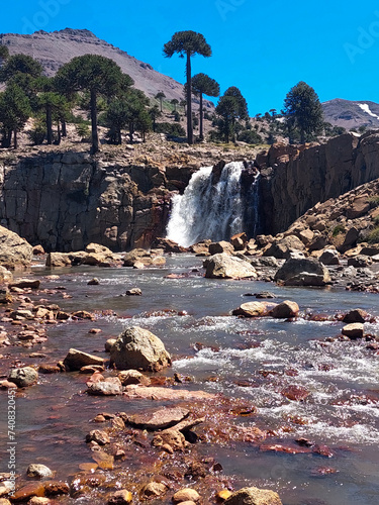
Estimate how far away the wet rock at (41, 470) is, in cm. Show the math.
Edges: (26, 469), (53, 474)
True size ≈ 28.7 cm
Size in the image = √((53 - 26)² + (474 - 469)²) = 27 px
Focal length ≈ 490 px
Distance = focal length · true size / size in the image = 490 · 28.7 / 27 = 520.9 cm
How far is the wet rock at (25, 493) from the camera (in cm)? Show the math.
Edges: (10, 498), (44, 487)
True size ≈ 35.0 cm
Size in the image = √((44 - 10)² + (498 - 487)²) = 36 px
Distance = focal length · true size / size in the image = 490 · 35.0 / 36 = 476.4 cm
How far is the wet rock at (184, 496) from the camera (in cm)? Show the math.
Edges: (171, 497), (200, 496)
True size ≈ 27.9 cm
Size in the image = √((200 - 171)² + (497 - 496)²) = 29 px
Distance = focal length · true size / size in the image = 490 · 27.9 / 29 = 471.4 cm
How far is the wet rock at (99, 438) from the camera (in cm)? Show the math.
Edges: (85, 436), (110, 441)
True size ≈ 30.9 cm
Size in the image = √((110 - 85)² + (441 - 436)²) = 25 px
Distance = focal length · true size / size in the image = 490 · 30.9 / 25 = 605.6 cm
